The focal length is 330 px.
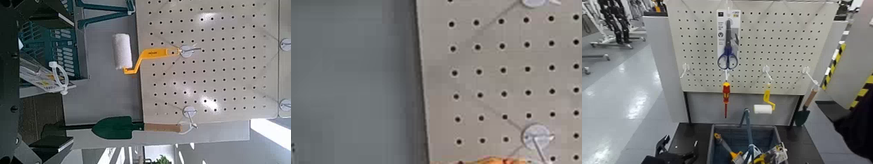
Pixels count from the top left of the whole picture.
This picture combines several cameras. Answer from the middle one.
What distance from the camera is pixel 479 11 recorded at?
367mm

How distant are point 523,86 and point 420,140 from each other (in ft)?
0.511

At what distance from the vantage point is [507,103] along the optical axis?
1.274ft

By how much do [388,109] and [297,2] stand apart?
17.7cm

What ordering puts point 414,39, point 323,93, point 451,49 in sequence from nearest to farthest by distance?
point 451,49 < point 414,39 < point 323,93

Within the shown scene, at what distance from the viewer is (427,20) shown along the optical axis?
376 millimetres

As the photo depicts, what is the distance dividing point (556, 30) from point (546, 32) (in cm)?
1.0

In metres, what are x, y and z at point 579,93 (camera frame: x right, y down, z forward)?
(0.172, 0.014, 0.377)

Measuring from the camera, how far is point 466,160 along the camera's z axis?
0.410 meters

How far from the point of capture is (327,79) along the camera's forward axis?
433 millimetres

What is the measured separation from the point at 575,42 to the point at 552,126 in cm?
10.5

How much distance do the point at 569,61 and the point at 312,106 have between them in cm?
33.2

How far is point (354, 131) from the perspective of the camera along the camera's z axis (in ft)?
1.464

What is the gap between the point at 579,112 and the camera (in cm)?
38.3

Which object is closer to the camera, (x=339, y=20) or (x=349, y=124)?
(x=339, y=20)

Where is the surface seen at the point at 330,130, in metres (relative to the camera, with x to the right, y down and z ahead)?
(-0.140, 0.064, 0.449)

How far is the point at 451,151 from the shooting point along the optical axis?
40.9cm

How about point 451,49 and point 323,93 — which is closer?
point 451,49

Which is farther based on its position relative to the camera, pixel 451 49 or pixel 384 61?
pixel 384 61

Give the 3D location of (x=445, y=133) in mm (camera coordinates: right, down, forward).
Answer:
(12, 63, 404)

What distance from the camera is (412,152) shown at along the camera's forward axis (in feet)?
1.461

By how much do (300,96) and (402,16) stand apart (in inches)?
6.77

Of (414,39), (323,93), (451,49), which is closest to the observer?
(451,49)
